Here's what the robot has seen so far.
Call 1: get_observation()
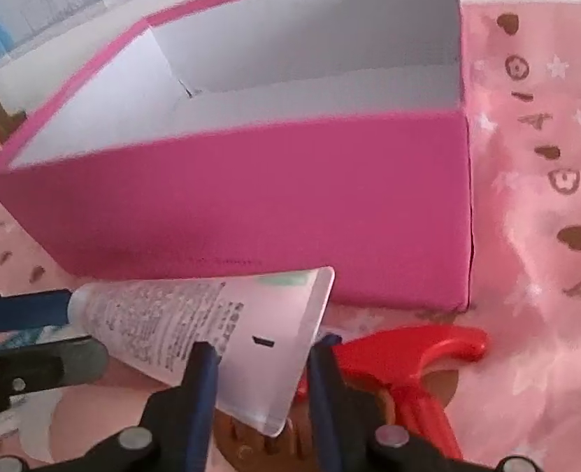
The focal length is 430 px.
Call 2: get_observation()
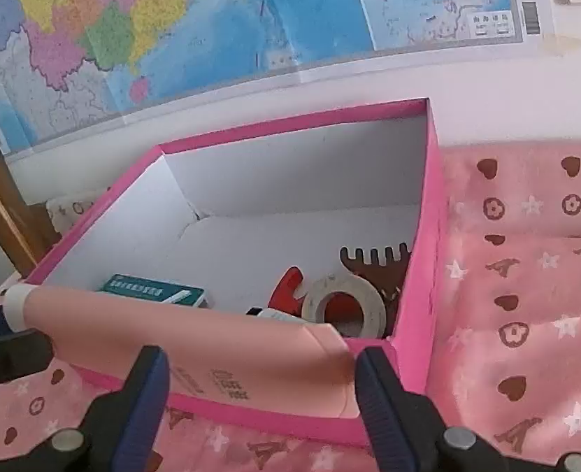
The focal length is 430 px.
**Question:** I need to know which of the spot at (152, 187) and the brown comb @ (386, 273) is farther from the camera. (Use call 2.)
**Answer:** the spot at (152, 187)

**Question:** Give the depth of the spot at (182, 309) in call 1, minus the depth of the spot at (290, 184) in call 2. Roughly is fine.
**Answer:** -282 mm

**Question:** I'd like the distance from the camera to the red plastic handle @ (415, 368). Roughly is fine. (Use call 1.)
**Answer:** about 156 mm

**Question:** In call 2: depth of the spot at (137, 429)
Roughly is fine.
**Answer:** about 81 mm

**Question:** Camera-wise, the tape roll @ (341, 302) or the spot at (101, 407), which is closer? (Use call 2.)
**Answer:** the spot at (101, 407)

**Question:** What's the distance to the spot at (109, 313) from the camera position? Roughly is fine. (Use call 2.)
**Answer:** about 147 mm

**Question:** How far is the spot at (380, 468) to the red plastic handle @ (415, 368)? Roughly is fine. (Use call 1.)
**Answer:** about 88 mm

